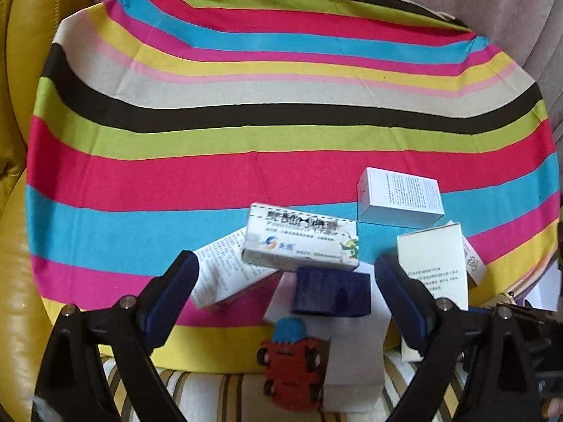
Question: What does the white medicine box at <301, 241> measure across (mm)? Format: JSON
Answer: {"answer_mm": 35}

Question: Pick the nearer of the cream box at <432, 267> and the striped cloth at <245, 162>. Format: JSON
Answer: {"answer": "cream box"}

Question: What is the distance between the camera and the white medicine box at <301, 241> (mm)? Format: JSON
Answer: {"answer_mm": 141}

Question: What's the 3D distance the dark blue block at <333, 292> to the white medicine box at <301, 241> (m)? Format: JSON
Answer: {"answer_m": 0.036}

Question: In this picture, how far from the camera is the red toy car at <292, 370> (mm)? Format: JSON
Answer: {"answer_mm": 110}

